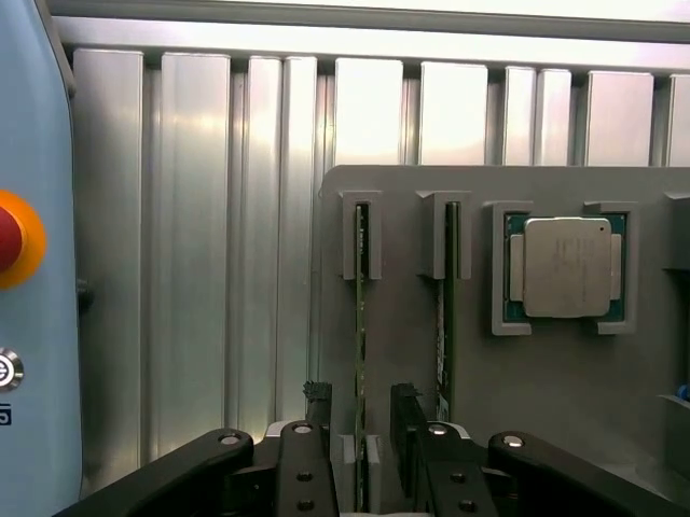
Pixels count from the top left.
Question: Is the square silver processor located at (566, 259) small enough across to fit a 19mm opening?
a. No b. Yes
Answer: a.

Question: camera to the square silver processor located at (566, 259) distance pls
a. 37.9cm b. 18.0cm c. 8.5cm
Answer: b.

